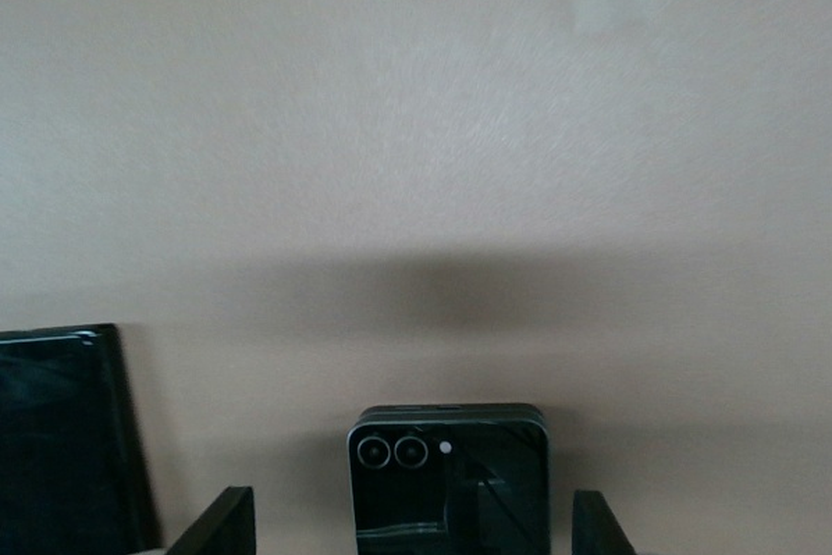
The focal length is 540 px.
1. Are the gripper fingertips closer than 35 mm to the long slim black phone at [450, 479]?
Yes.
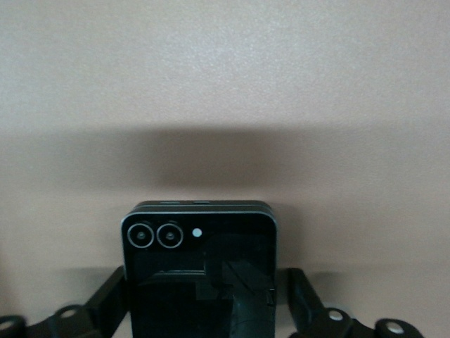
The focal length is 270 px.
2. Are the gripper fingertips closer than 90 mm to the long slim black phone at [200, 257]?
Yes.
